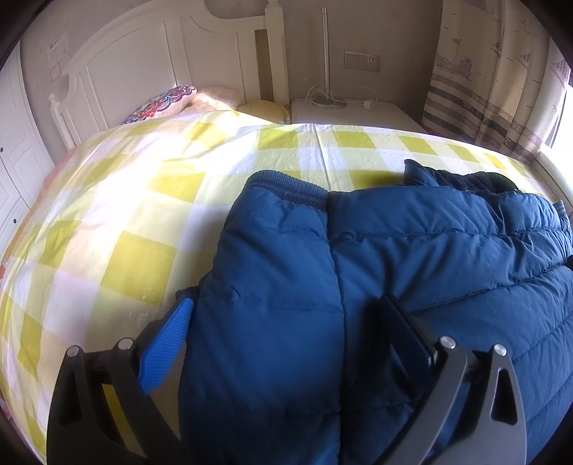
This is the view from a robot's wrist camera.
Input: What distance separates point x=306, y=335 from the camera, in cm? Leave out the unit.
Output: 9.1
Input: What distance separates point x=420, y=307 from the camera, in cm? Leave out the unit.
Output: 10.2
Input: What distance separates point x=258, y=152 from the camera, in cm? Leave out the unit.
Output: 28.9
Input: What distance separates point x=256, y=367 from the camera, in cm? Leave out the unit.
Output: 8.0
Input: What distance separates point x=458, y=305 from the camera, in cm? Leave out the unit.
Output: 9.9
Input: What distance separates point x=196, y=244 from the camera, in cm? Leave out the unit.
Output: 18.9
